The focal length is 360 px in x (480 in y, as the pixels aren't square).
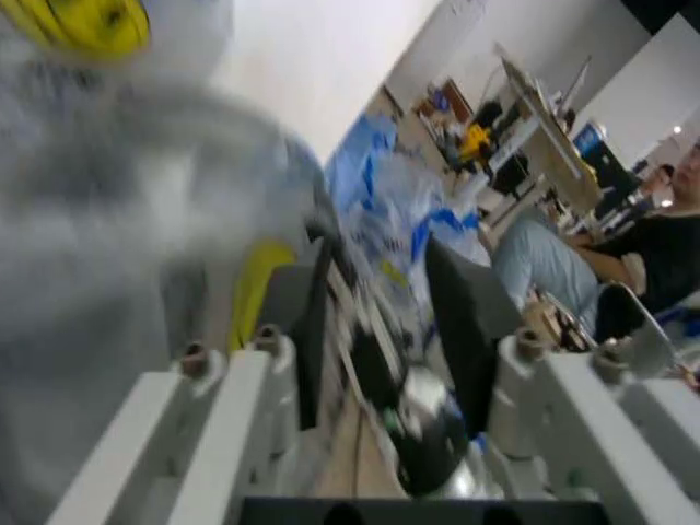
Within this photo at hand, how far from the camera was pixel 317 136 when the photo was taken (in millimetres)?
715

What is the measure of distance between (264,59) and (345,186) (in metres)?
0.56

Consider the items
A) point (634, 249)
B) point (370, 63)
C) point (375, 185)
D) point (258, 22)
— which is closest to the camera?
point (258, 22)

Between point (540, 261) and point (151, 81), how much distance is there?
168.6cm

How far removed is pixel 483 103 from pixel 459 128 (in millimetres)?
504

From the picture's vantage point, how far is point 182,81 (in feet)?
1.38

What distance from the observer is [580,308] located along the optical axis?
1.63 m

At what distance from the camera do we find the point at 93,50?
31.8 cm

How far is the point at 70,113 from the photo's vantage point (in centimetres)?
34.5

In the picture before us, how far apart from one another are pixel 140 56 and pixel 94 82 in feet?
0.15

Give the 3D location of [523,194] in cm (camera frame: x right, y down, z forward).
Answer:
(128.3, -40.5, 258.3)

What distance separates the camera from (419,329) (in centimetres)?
94.6

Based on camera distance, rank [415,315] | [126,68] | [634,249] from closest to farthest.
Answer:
[126,68] → [415,315] → [634,249]

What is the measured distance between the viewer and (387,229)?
1.00m

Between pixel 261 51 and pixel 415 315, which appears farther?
pixel 415 315

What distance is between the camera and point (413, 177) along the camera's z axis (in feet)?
3.85

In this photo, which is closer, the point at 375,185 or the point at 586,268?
the point at 375,185

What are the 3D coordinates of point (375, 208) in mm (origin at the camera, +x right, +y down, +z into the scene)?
(92, -146, 1162)

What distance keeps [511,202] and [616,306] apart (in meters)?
1.08

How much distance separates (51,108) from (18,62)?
0.04 metres

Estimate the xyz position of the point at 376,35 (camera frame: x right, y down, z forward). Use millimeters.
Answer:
(51, -305, 618)

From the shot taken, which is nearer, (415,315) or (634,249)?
(415,315)

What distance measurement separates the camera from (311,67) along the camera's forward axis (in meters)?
0.58
